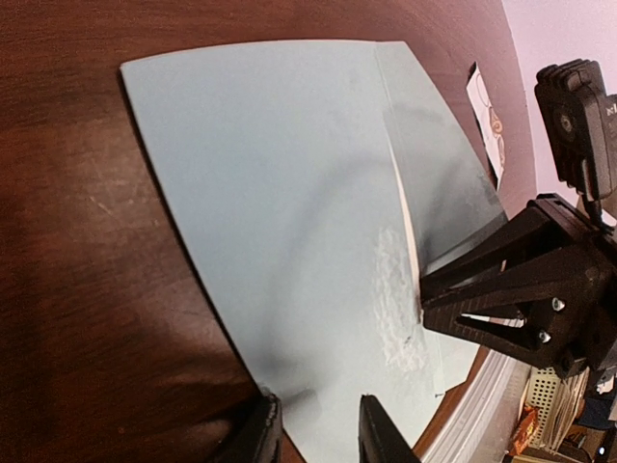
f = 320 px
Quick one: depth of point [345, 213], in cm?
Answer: Maybe 11.6 cm.
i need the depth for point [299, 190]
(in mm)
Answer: Maybe 100 mm.
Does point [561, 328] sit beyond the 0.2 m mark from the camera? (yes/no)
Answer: No
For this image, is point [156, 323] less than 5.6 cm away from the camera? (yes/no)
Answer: No
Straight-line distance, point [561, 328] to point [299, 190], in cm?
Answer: Just about 13.4 cm.
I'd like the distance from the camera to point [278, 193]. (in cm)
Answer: Estimated at 9.4 cm.
